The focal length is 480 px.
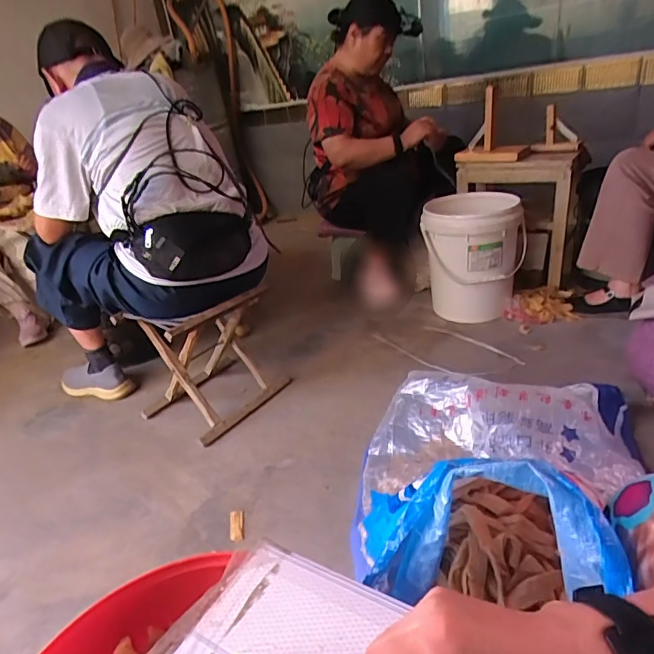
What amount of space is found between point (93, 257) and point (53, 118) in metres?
0.305

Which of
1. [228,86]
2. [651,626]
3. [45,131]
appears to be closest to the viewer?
[651,626]

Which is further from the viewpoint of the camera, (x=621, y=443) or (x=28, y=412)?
(x=28, y=412)

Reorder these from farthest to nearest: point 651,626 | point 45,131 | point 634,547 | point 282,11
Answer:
point 282,11 → point 45,131 → point 634,547 → point 651,626

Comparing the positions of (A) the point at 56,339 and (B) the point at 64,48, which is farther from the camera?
(A) the point at 56,339

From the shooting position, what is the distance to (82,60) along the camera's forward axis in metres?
1.132

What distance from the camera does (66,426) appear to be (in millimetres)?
1277

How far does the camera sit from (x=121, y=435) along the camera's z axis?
1.212 m

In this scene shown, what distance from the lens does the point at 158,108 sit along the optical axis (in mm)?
1049

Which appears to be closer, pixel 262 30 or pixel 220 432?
pixel 220 432

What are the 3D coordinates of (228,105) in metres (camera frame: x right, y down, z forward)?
(-0.534, -1.198, 2.610)

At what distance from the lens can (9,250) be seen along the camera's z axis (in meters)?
1.873

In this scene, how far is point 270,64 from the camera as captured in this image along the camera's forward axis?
2.414 metres

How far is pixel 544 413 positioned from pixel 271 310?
1.327m

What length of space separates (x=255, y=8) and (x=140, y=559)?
8.000 ft

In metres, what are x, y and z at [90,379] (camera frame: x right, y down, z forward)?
(-0.673, 0.149, 1.373)

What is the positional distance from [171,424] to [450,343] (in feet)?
2.683

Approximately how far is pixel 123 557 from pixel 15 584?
187mm

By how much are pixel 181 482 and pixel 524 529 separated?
0.712 meters

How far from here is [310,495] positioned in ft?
3.149

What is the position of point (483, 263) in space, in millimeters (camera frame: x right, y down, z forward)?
(464, -188, 1437)

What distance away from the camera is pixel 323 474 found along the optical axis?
101.5cm

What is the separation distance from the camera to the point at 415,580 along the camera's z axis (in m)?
0.490
